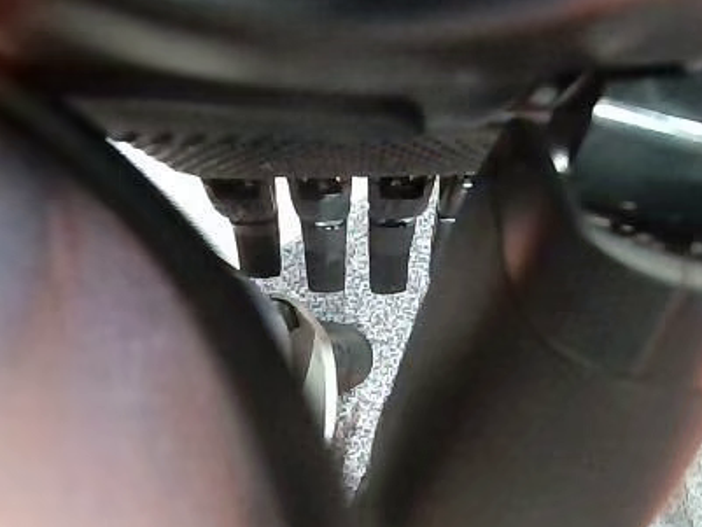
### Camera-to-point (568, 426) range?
2.3 inches

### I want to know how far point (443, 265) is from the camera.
2.7 inches

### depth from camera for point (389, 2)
2.1 inches

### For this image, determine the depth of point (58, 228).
2.7 inches

